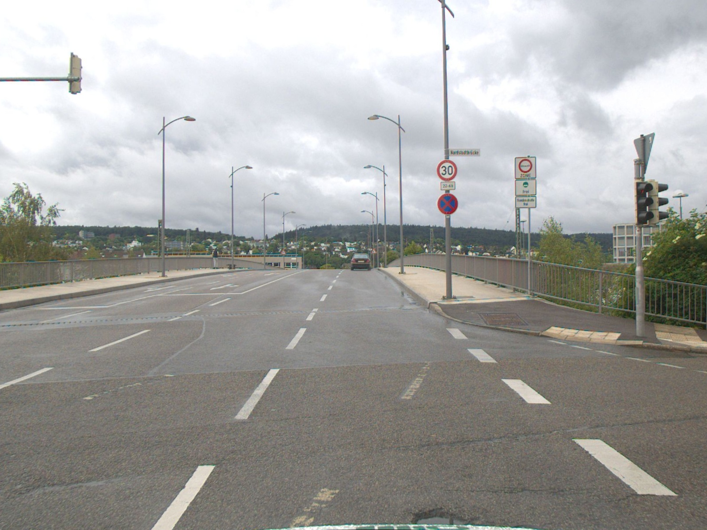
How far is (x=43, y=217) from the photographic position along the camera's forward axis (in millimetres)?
46409

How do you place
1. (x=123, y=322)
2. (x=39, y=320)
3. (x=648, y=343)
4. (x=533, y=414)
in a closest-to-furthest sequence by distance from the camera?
(x=533, y=414)
(x=648, y=343)
(x=123, y=322)
(x=39, y=320)

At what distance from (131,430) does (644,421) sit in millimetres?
4829

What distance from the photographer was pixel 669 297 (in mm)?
16973

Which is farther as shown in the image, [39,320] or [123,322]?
[39,320]

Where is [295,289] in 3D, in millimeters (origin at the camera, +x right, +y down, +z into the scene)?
(-2374, 946, 29481)

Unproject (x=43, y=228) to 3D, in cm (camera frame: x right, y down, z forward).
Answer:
(-1978, -223, 4617)

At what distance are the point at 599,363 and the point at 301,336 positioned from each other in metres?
5.45

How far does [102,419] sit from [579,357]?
7636 mm

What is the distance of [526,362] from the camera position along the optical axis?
1081cm

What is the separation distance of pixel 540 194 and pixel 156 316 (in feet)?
35.5

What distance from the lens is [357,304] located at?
21.1 metres

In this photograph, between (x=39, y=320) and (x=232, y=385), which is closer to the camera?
(x=232, y=385)

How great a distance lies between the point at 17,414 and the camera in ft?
23.7

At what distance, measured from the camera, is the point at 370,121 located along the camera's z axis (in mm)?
40758

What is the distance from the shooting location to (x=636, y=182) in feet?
46.2

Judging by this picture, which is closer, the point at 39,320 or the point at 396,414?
the point at 396,414

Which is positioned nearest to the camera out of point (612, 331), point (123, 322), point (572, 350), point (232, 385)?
point (232, 385)

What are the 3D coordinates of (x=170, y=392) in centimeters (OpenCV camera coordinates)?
(-210, 139, 827)

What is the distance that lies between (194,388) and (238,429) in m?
2.12

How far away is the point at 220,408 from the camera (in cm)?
737

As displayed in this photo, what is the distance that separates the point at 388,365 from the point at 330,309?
917 centimetres

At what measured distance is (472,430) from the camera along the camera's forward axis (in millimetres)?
6541
